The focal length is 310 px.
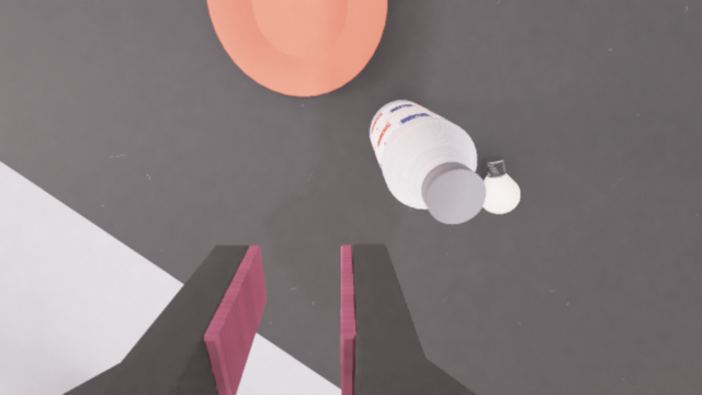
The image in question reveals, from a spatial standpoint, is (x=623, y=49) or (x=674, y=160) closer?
(x=623, y=49)

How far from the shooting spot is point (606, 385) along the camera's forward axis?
467 mm

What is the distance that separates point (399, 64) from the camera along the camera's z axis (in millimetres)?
278

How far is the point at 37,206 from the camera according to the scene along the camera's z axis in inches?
49.04

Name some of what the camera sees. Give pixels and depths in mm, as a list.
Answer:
- plate [299,40]: 265 mm
- bottle [425,155]: 172 mm
- bulb [499,187]: 295 mm

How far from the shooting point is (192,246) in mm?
349

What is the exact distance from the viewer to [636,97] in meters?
0.296

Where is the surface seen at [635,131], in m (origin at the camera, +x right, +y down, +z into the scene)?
(0.288, -0.067, 0.309)

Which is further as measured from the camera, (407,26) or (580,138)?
(580,138)

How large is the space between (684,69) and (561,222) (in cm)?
17.7

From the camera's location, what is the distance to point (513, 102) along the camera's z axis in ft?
0.967

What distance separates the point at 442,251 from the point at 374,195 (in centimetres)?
11.0

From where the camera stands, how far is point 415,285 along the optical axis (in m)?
0.381

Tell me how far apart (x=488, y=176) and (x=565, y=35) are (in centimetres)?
13.8

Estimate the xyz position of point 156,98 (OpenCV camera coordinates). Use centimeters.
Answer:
(-18.1, -9.2, 28.4)

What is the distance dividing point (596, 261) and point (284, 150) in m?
0.392

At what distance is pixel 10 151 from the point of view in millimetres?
301

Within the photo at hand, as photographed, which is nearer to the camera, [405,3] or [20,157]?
[405,3]
